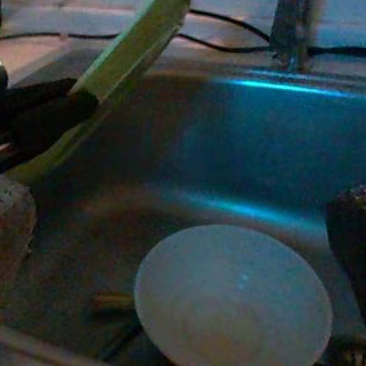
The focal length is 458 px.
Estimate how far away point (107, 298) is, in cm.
46.1
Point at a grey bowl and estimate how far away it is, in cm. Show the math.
Position in the image: (233, 306)
Endpoints: (136, 274), (328, 338)
Size in the image = sqrt((328 - 136)**2 + (338 - 274)**2) = 202 px
True size ~ 16.7 cm
Distance from the camera = focal length * true size / size in the image = 458 * 16.7 / 202 = 37.9 cm
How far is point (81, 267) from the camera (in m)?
0.492
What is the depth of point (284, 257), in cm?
43.1
